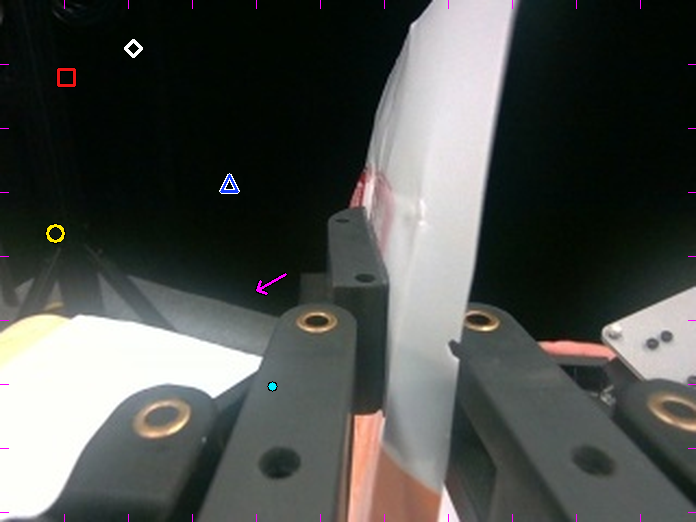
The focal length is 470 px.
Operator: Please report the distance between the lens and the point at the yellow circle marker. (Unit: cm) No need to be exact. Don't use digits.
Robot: One hundred thirty centimetres
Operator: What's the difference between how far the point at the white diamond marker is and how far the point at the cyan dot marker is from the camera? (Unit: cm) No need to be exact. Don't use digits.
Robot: One hundred ten centimetres
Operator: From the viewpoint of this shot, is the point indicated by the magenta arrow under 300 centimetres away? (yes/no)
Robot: Yes
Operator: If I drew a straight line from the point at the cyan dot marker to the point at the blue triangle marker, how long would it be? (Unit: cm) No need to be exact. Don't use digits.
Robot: One hundred twenty-five centimetres
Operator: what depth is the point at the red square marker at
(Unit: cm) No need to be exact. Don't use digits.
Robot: One hundred eighteen centimetres
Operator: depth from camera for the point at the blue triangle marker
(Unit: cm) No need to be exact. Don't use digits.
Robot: One hundred twenty-six centimetres
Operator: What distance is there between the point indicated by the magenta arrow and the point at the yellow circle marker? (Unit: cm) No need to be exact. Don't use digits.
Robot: Fifty-eight centimetres
